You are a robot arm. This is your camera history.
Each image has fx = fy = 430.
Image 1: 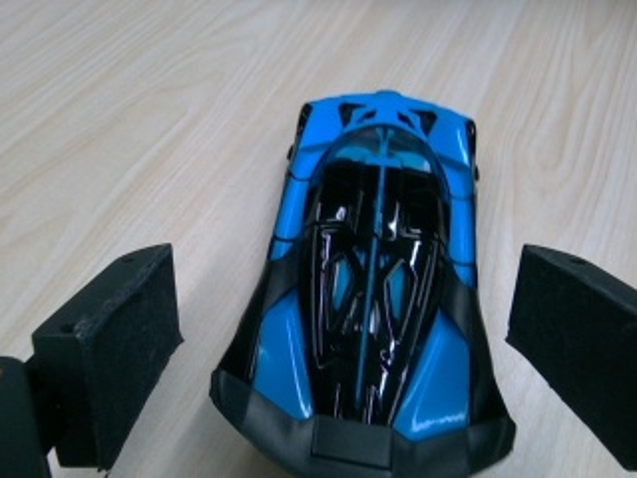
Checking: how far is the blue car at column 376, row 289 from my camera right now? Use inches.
It's about 4 in away.
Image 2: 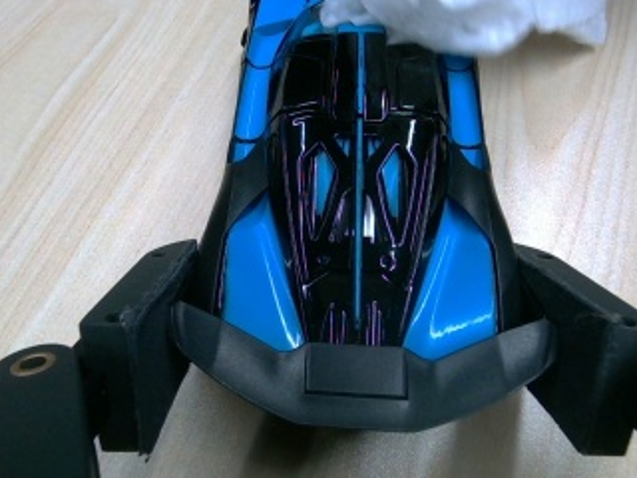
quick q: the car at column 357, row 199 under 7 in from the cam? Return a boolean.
true
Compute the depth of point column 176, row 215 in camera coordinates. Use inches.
5 in or so.
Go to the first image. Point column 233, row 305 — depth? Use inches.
Approximately 6 in.
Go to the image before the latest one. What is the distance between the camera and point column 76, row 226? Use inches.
Roughly 7 in.
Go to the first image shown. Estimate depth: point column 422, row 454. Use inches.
It's roughly 3 in from the lens.
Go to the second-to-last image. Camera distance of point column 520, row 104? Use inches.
8 in.
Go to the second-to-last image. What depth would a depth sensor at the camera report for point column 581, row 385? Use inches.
I'd say 3 in.
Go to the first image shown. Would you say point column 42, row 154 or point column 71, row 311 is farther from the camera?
It's point column 42, row 154.
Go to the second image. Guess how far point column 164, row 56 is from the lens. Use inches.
6 in or so.
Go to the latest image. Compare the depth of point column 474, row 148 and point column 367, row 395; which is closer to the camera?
Should be point column 367, row 395.
